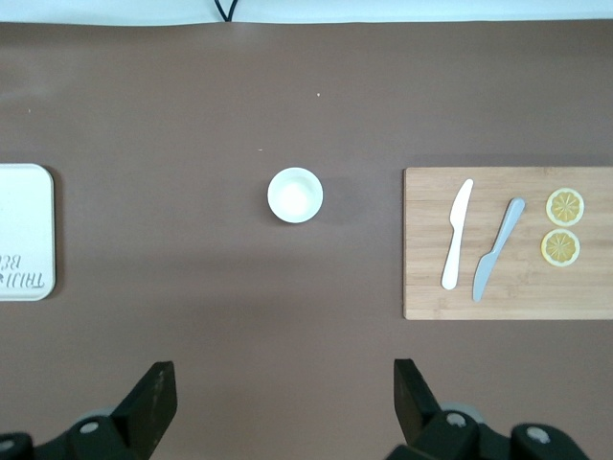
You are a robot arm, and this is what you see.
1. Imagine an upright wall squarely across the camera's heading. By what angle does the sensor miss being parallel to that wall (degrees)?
88
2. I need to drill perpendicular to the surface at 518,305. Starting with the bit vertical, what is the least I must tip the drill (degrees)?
1
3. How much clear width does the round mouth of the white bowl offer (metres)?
0.067
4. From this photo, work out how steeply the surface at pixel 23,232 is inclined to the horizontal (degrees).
0
